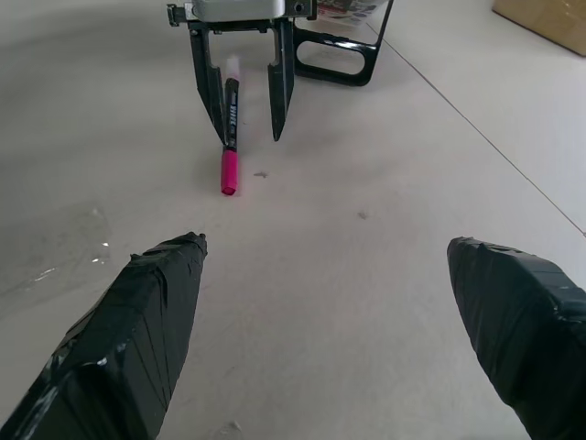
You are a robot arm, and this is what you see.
Question: From where this photo was taken, how far away is pixel [304, 399]? I need it in cm. A rough figure will do. Say it as you would aloud.
Answer: eighteen centimetres

Question: From the camera, how far is pixel [364, 233]? I need it in cm. A rough figure will do. Say it as you would aloud.
Answer: twenty-four centimetres

Question: Can you tell me whether the pink-ended pen or pixel [541, 385] is closer to the camera? Answer null if you can't see it.
Answer: pixel [541, 385]

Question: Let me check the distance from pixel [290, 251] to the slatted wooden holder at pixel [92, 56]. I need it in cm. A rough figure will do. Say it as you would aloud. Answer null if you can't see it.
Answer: null

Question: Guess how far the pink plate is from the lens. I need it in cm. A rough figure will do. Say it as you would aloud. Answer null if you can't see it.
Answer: null

